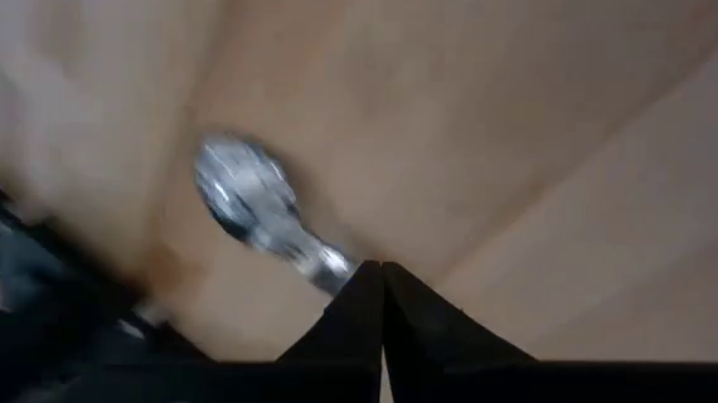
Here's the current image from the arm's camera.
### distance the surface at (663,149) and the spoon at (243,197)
16.1 centimetres

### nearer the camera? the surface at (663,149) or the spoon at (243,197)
the surface at (663,149)

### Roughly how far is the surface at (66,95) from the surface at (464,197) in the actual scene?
20.6 centimetres

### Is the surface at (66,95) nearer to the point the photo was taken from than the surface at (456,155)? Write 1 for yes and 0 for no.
0

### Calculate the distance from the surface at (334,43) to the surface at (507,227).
9.5 centimetres

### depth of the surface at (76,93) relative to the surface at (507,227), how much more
4.6 centimetres

